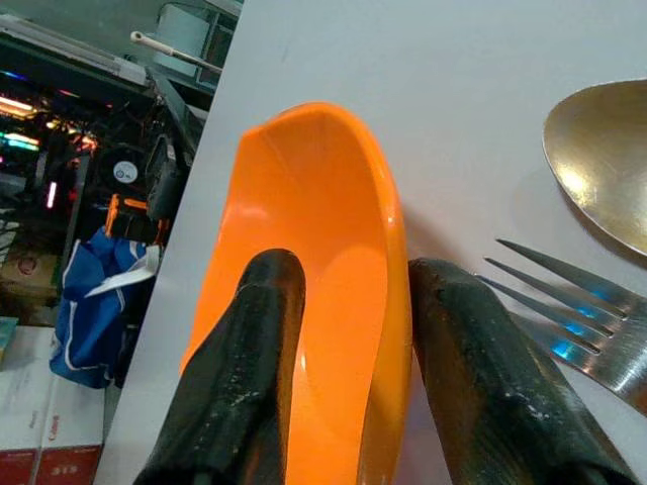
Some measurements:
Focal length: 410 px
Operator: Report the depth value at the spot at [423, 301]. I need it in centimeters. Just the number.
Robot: 8.4
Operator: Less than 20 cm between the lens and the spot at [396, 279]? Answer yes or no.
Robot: Yes
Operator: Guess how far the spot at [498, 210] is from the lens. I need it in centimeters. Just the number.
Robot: 12.7
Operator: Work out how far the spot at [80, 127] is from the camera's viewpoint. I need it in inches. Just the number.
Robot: 39.7
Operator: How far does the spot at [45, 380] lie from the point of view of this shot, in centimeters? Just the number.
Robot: 83.8
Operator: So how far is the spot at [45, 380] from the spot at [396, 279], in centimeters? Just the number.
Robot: 99.4
